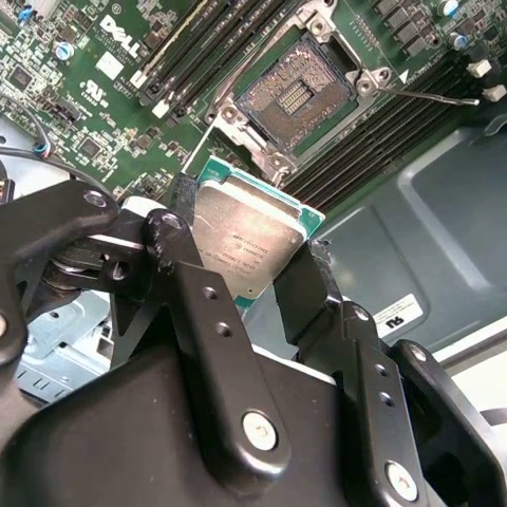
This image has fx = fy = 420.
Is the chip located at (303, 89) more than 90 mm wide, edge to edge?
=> Nope
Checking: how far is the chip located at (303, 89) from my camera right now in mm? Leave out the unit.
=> 260
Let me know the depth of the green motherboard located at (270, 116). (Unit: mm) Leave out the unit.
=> 269
